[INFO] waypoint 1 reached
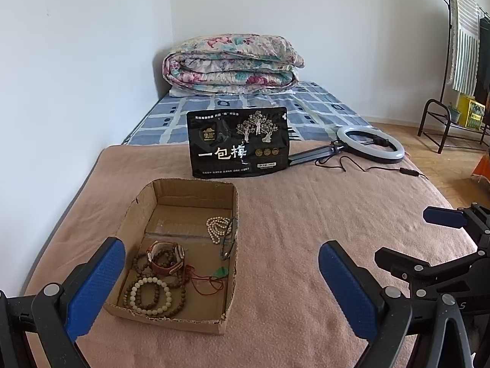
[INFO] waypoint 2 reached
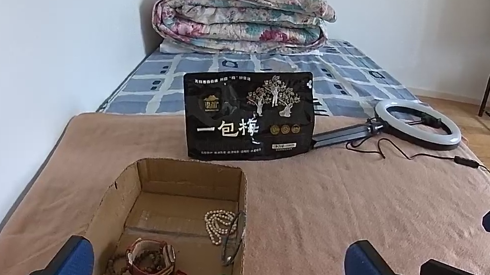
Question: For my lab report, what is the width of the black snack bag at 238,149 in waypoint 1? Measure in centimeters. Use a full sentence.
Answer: Measured across, the black snack bag at 238,149 in waypoint 1 comes to 15.8 centimetres.

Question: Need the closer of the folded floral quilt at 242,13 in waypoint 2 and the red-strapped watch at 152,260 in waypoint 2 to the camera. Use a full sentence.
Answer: Of the red-strapped watch at 152,260 in waypoint 2 and the folded floral quilt at 242,13 in waypoint 2, the one nearer the lens is the red-strapped watch.

